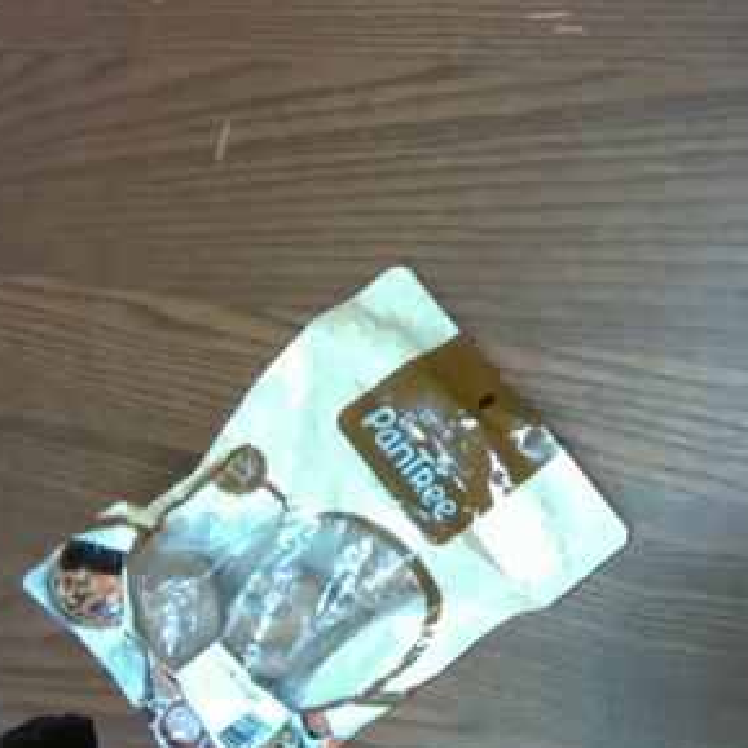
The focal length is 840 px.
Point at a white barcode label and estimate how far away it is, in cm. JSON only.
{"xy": [244, 715], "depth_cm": 36.7}
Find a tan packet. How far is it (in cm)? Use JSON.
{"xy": [386, 516], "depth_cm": 34.5}
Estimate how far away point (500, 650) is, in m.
0.357
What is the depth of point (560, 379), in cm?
35.5
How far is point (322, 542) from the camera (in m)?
0.350
